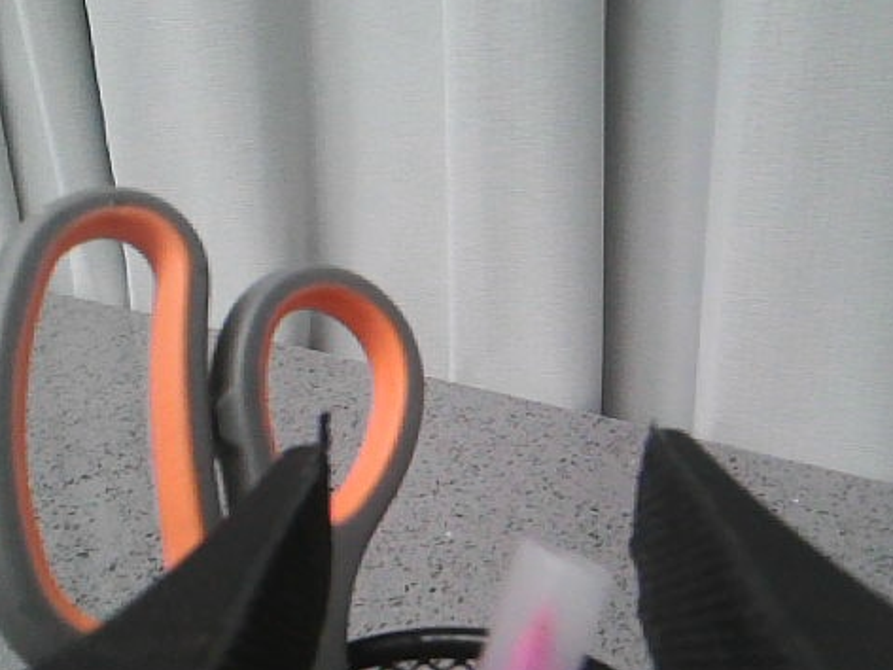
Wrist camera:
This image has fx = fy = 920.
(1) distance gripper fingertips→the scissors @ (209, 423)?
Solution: 48 millimeters
